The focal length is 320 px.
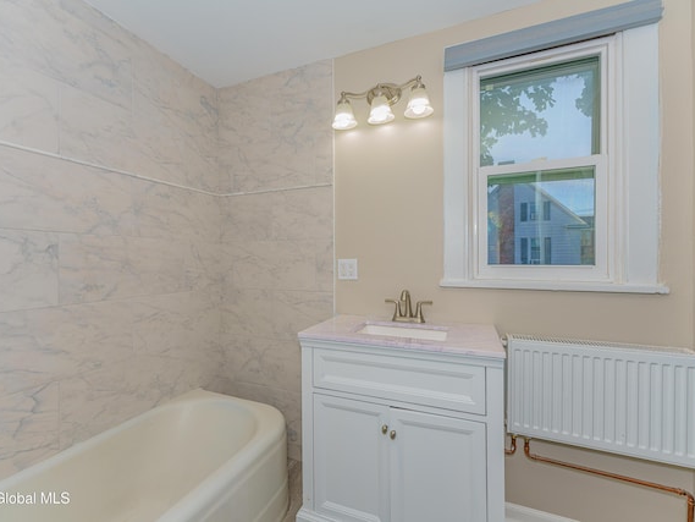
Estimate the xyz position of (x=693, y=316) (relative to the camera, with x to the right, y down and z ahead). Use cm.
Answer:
(133, 21, 129)

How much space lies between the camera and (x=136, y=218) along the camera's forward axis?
5.19ft

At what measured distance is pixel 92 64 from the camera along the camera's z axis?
4.56 ft

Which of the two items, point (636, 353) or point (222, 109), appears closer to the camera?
point (636, 353)

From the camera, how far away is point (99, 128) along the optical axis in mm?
1417

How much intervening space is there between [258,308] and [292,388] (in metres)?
0.53

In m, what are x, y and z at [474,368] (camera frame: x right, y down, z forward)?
(0.45, 0.38, 1.15)

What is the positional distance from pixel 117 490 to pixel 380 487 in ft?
3.93

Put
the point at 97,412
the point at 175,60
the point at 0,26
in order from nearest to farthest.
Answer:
1. the point at 0,26
2. the point at 97,412
3. the point at 175,60

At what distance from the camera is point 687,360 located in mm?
1189

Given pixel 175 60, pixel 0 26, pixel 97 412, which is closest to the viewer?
pixel 0 26

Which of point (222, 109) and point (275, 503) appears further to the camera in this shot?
point (222, 109)

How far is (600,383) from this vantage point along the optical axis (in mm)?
1293

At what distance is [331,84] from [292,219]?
31.4 inches

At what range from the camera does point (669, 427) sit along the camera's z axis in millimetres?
1213

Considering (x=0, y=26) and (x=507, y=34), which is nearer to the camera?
(x=0, y=26)

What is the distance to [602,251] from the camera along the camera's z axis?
140 centimetres

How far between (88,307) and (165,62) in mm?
1368

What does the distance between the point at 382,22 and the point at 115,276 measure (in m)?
1.78

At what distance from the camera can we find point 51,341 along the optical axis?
49.2 inches

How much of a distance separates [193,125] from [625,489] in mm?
2802

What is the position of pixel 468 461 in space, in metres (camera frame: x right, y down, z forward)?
(0.43, 0.71, 1.15)

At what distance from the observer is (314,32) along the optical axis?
161cm
